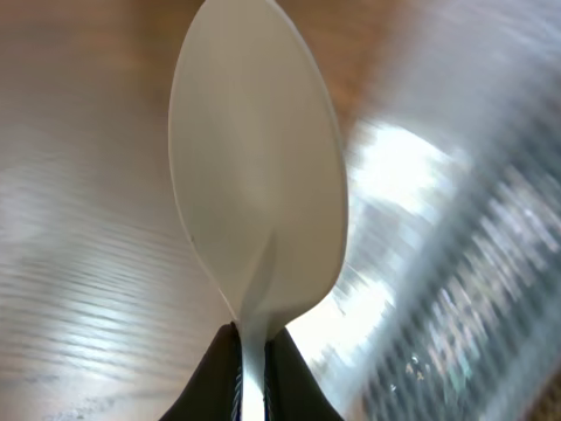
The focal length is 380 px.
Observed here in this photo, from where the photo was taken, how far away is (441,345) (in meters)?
0.265

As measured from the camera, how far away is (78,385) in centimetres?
22.7

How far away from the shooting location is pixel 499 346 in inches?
9.43

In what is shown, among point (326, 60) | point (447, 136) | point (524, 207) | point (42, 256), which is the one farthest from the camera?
point (447, 136)

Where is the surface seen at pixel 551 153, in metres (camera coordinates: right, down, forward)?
(0.162, -0.034, 0.241)

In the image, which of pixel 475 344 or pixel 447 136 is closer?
pixel 475 344

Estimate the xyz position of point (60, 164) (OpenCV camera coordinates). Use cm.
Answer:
(-11.2, -2.3, 18.3)

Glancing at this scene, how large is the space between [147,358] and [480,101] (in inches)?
11.18

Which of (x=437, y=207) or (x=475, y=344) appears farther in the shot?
(x=437, y=207)

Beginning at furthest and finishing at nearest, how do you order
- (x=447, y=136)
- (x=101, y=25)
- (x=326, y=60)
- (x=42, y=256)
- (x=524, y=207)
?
(x=447, y=136)
(x=524, y=207)
(x=326, y=60)
(x=42, y=256)
(x=101, y=25)

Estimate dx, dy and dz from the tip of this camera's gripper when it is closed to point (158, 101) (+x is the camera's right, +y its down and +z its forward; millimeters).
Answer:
(-54, -91, 97)

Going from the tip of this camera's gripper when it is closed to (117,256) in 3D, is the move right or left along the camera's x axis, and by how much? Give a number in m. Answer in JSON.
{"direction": "left", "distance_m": 0.085}

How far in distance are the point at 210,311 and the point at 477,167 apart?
0.207 meters

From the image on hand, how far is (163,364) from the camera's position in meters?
0.246

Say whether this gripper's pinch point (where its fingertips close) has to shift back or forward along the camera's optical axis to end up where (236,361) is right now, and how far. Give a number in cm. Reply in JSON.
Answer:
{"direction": "back", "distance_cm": 2.2}

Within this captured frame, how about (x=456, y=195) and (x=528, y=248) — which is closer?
(x=528, y=248)

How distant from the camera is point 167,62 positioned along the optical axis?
0.617ft

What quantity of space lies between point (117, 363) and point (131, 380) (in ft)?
0.058

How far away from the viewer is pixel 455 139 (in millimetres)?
276

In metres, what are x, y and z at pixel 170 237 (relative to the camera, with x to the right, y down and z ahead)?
(-0.065, 0.016, 0.219)

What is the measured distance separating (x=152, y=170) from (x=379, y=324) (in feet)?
0.705

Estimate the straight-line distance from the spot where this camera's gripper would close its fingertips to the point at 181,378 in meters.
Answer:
0.190

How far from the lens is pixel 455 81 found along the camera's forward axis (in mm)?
259

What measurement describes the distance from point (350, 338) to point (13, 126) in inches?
10.45

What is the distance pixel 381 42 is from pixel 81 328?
247mm

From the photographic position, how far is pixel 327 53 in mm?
220

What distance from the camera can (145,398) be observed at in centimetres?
24.9
